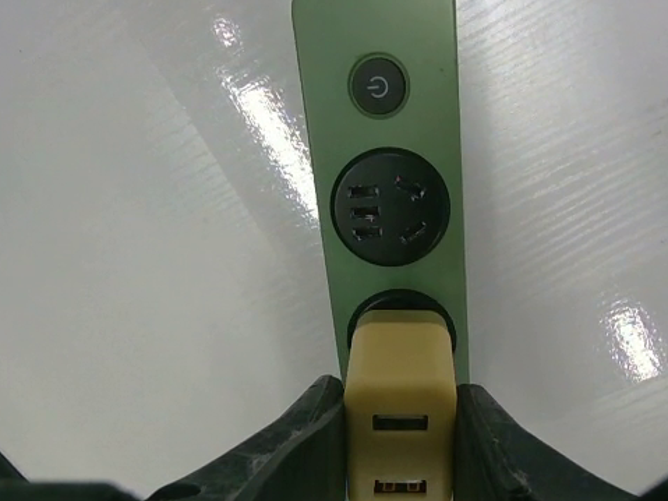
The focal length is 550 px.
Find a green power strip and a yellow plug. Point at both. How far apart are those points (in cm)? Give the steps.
Green power strip: pixel (375, 45), depth ≈ 15.0 cm
Yellow plug: pixel (400, 398), depth ≈ 12.3 cm
Gap in the image plane ≈ 9.3 cm
Depth gap = 15.0 − 12.3 = 2.7 cm
Straight-line distance = √(gap in the image plane² + depth gap²) = √(9.3² + 2.7²) = 9.7 cm
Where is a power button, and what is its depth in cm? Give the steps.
Position in the image: (378, 84)
Edge pixels: (350, 86), (406, 86)
Size in the image = 406 − 350 = 56 px
Physical size ≈ 1.6 cm
Distance from the camera = focal length × physical size / size in the image = 550 × 1.6 / 56 = 15.7 cm
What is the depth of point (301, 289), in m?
0.21
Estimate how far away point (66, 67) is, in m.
0.18
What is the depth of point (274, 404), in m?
0.23
